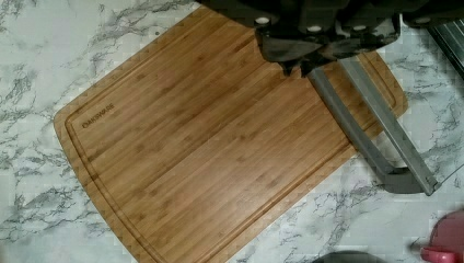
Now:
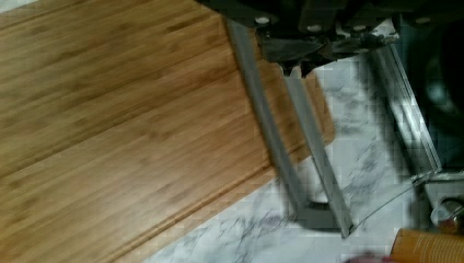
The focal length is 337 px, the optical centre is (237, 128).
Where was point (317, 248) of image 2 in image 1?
[410, 209]
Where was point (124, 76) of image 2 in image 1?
[211, 95]
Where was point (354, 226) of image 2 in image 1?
[438, 183]
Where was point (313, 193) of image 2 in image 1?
[397, 160]
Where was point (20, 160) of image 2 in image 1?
[153, 174]
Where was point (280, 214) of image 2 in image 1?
[369, 184]
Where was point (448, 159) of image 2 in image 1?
out of view
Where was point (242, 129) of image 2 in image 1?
[316, 117]
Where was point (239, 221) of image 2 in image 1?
[330, 195]
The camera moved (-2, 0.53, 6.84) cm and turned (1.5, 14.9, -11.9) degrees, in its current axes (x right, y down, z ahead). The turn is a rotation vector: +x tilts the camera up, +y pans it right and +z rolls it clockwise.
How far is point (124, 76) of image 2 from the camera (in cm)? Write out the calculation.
Match in image 1: (211, 95)
Lens distortion: small
Without the rotation = (211, 95) rotated by (-1.5, -14.9, 11.9) degrees = (127, 88)
Disparity in y = 88 - 76 = 12 px
Pixels from centre = 88 - 128 = -40 px
Depth = (focal length × move down - pixels from centre × move ahead) / disparity = (337 × 0.53 - (-40) × 6.84) / 12 = (178.61 - (-273.6)) / 12 = 452.21 / 12 = 37.7 cm
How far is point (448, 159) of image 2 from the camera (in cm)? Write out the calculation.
Match in image 1: out of view, so can't triangulate
Depth ≈ 44.2 cm
